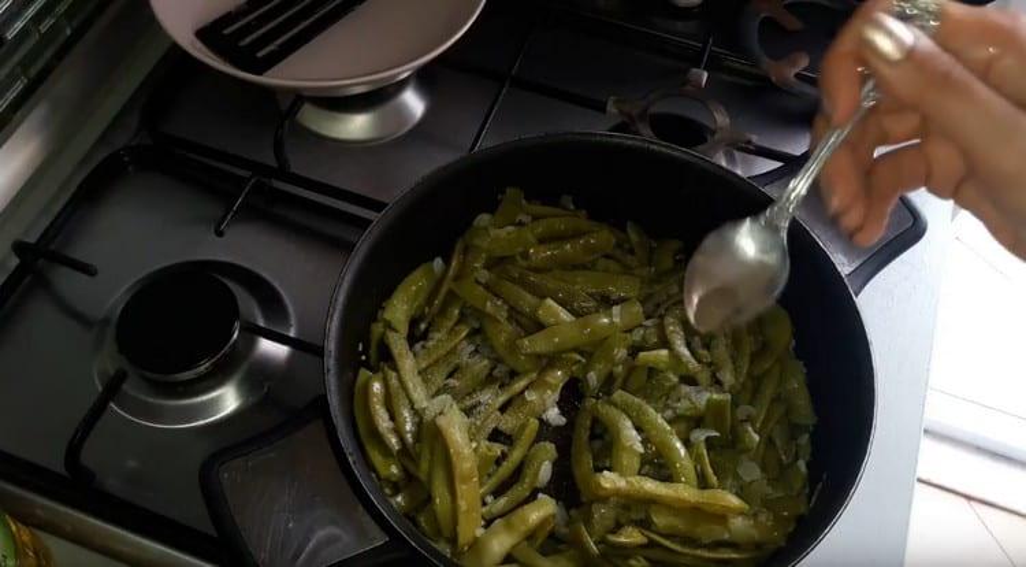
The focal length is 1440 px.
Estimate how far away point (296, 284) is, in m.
0.784
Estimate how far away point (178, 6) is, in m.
0.814
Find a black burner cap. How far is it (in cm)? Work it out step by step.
Pixel: (178, 323)
Endpoints: (119, 351), (234, 297)
Apparent size = √((234 - 119)² + (351 - 297)²) = 127 px
True size ≈ 6.4 cm
Depth = focal length · true size / apparent size = 1440 · 6.4 / 127 = 72.6 cm
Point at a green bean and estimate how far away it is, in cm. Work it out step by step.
Pixel: (666, 493)
Endpoints: (594, 482), (747, 506)
Apparent size = √((747 - 594)² + (506 - 482)²) = 155 px
True size ≈ 7.7 cm
Depth = focal length · true size / apparent size = 1440 · 7.7 / 155 = 71.5 cm
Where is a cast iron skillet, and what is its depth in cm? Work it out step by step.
Pixel: (612, 199)
Endpoints: (365, 236), (866, 343)
Apparent size = √((866 - 365)² + (343 - 236)²) = 512 px
True size ≈ 26.9 cm
Depth = focal length · true size / apparent size = 1440 · 26.9 / 512 = 75.7 cm
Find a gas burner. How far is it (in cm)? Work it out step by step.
Pixel: (192, 344)
Endpoints: (96, 384), (285, 304)
Apparent size = √((285 - 96)² + (384 - 304)²) = 205 px
True size ≈ 10.5 cm
Depth = focal length · true size / apparent size = 1440 · 10.5 / 205 = 73.8 cm
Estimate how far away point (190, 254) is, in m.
0.795
